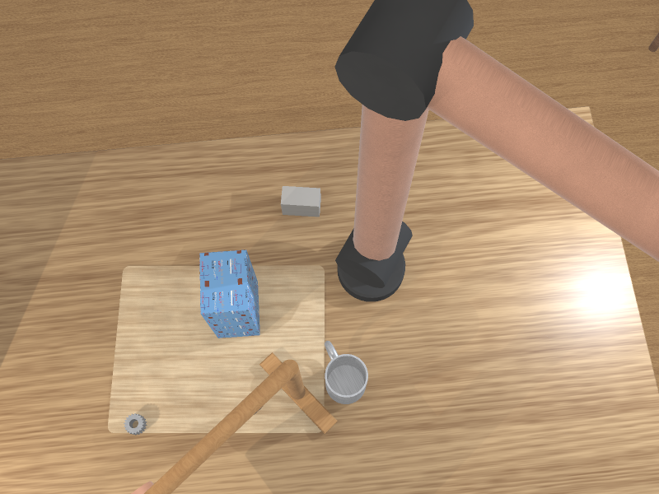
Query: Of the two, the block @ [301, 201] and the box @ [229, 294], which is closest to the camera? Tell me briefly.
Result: Looks like the box.
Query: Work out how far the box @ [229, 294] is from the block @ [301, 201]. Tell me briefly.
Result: About 0.26m apart.
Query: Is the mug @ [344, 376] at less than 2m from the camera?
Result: yes
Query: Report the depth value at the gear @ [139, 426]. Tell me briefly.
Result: Roughly 1.20m from the viewpoint.
